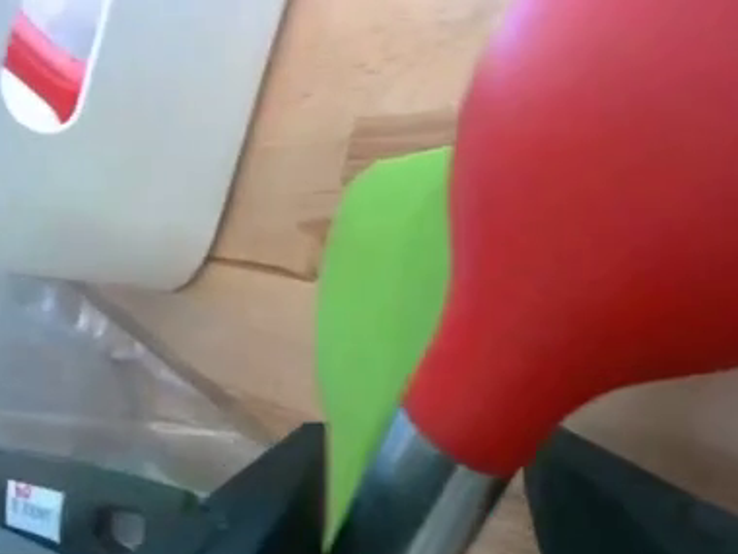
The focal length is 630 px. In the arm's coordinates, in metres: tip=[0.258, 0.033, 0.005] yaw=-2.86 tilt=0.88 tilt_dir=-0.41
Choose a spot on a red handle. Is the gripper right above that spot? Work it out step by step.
Red handle: pixel (41, 65)
Going straight down, the gripper lands at: (504, 449)
Gap right in the picture: about -0.148 m
Gap up in the picture: about 0.125 m
Picture right, in the arm's axes = (cos(yaw), sin(yaw)) = (cos(-2.86), sin(-2.86)) = (-0.961, -0.278)
Picture up, in the arm's axes = (-sin(yaw), cos(yaw)) = (0.278, -0.961)
Move = gap right * picture right + gap up * picture up = -0.148 * (-0.961, -0.278) + 0.125 * (0.278, -0.961) = (0.177, -0.079) m
Goal = tip + move = (0.258, 0.033) + (0.177, -0.079) = (0.435, -0.046) m
Distance to move = sqrt(0.177^2 + (-0.079)^2) = 0.194 m
Lined up (within 0.02 m)? 0.194 >= 0.02, so no
